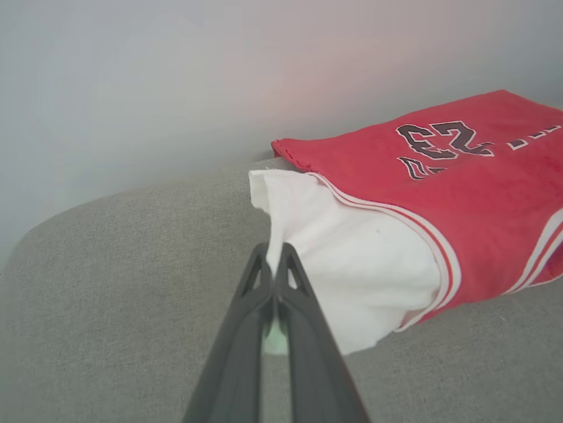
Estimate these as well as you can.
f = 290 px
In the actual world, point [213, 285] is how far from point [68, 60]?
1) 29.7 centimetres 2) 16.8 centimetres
1
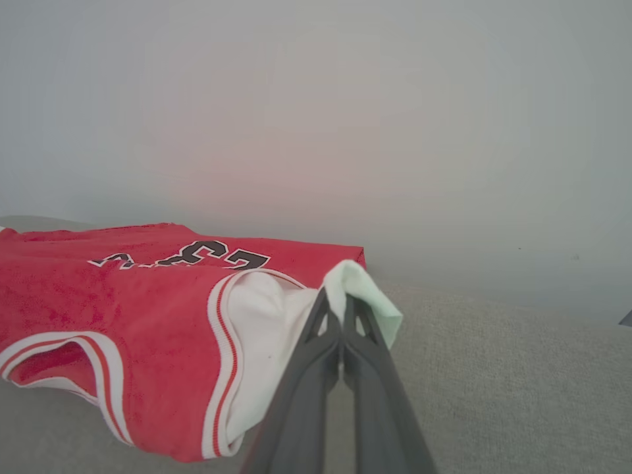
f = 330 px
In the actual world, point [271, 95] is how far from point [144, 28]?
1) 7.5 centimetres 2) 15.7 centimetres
2
